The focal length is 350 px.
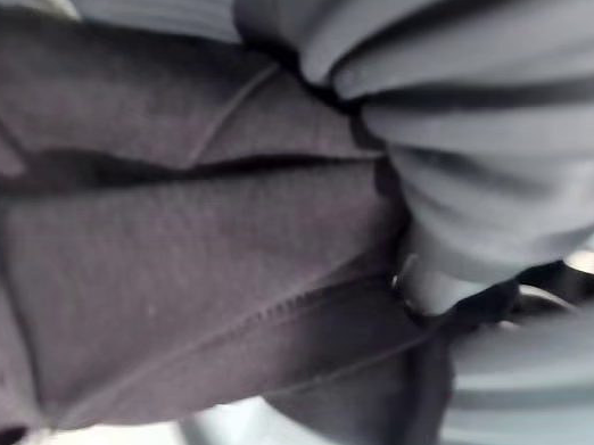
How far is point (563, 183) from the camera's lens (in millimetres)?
67

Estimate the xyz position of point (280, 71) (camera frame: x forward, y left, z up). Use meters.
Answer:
(0.072, 0.003, 0.029)

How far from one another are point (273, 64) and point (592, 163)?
0.062m

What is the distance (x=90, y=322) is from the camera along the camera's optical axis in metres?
0.089

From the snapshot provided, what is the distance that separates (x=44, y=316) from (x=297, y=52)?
0.278 feet

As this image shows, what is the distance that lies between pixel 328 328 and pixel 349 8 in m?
0.067

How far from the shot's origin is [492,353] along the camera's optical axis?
7.5 cm

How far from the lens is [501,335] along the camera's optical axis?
0.245 ft

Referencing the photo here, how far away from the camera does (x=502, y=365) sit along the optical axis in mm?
72

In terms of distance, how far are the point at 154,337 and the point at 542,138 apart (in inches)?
3.27

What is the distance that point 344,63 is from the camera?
2.86 inches

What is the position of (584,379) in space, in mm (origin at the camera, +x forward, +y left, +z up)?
(80, -67, -37)

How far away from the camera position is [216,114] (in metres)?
0.069

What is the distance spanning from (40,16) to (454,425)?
137mm

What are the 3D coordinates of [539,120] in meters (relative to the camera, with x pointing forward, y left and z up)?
(0.063, -0.042, 0.018)

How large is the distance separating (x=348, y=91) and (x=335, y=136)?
1.1 cm

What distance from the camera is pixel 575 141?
0.062 m

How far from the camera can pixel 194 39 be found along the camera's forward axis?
6.9 cm
